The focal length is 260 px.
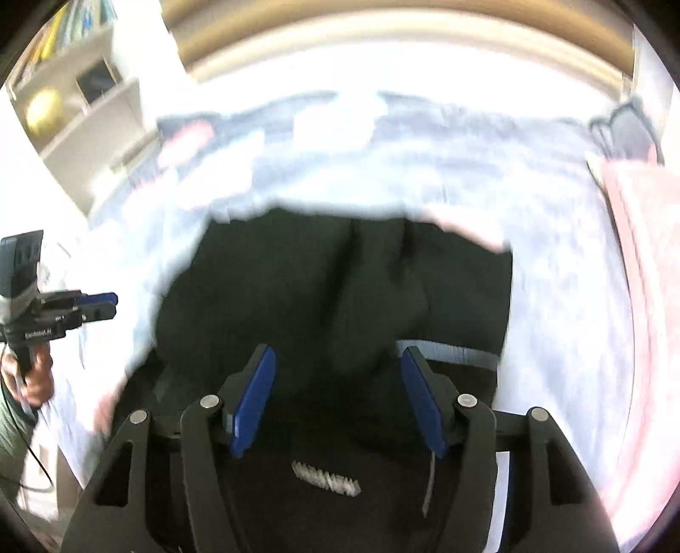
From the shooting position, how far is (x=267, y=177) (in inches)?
19.52

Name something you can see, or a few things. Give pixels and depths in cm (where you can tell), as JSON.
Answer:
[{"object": "black garment", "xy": [340, 289]}, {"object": "blanket", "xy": [551, 307], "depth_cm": 25.3}]

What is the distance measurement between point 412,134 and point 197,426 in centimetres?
57.2

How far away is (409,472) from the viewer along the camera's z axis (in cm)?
18.3

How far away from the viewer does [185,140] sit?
753 mm

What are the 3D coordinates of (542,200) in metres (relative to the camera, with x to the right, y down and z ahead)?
(0.346, -0.139, 0.330)

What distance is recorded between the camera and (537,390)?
0.21 m

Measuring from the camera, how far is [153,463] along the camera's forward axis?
0.05 m

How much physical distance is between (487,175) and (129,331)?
2.304ft

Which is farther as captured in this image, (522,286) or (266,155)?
(266,155)

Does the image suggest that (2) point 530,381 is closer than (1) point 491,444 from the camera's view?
No

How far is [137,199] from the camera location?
2.017ft

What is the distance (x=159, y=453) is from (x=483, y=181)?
49.7cm

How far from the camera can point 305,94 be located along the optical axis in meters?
0.62

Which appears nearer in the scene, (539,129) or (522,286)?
(522,286)

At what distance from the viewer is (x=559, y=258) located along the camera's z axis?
0.28m

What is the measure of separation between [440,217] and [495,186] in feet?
0.44

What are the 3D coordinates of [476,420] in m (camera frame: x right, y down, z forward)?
(0.040, 0.040, 0.061)
